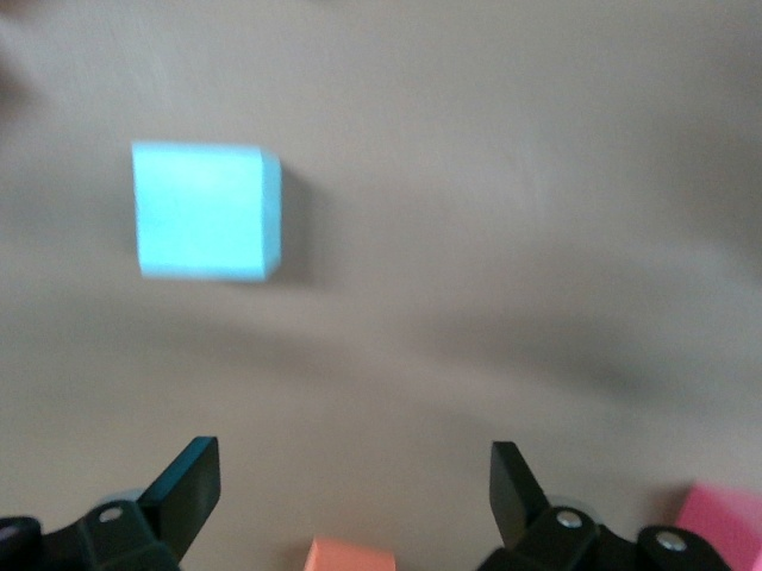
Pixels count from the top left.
### With the picture turned half a revolution, where would the light blue block located at (207, 199) lie relative to the gripper, left or right?
Right

### From the viewpoint of someone standing in front of the camera but facing toward the lens, on which side, left or right, does the light blue block located at (207, 199) sit relative to the pink cube located at (723, 514)?
Right

### Shifting the gripper to the camera's right: is that moving closer to the pink cube located at (723, 514)?
Yes

